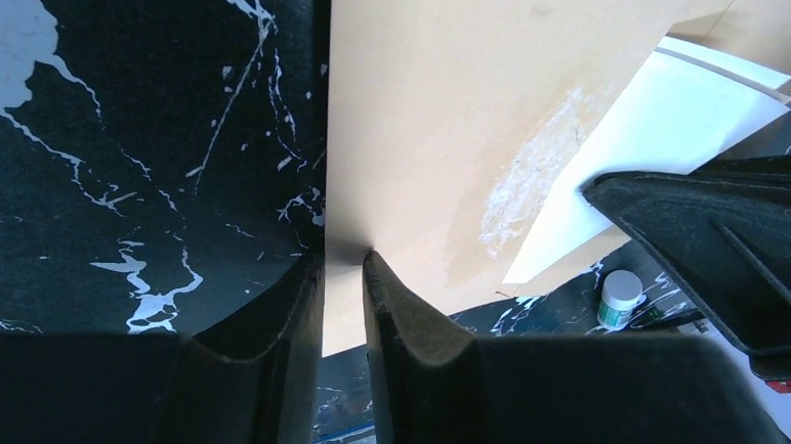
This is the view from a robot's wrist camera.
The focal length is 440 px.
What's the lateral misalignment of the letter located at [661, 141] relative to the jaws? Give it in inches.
For the letter located at [661, 141]: 4.2 in right.

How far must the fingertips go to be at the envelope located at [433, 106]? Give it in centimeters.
The envelope located at [433, 106] is 6.3 cm away.

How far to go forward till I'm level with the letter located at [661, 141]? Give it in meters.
0.028 m in the pointing direction.

